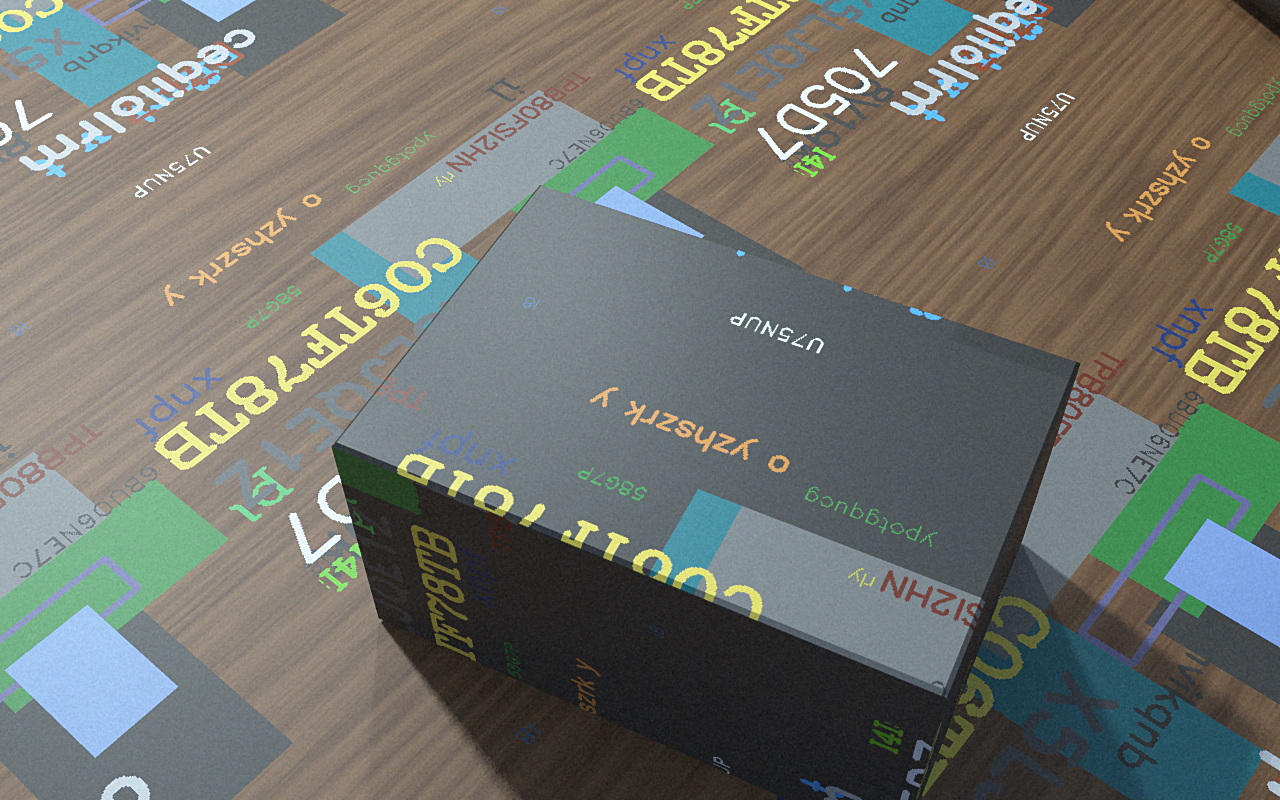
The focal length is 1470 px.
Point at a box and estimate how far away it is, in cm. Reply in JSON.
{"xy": [705, 496], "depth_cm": 25.6}
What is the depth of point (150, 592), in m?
0.315
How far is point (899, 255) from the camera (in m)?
0.379
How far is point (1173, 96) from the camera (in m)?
0.420
